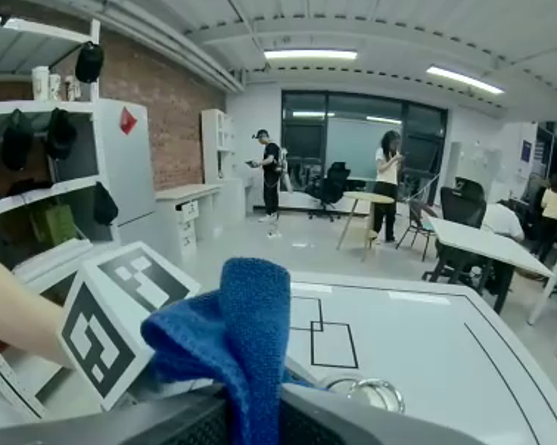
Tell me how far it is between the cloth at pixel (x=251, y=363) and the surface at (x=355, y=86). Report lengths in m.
roughly 5.15 meters
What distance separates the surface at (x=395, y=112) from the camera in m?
The surface at (x=395, y=112) sits about 4.23 meters away.
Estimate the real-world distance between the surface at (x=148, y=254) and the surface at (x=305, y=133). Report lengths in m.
Somewhere around 4.89 meters.
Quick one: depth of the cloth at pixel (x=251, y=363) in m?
0.08 meters, roughly.
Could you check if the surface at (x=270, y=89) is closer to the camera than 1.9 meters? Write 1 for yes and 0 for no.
0
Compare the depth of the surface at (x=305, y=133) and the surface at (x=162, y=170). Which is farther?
The surface at (x=305, y=133) is further away.
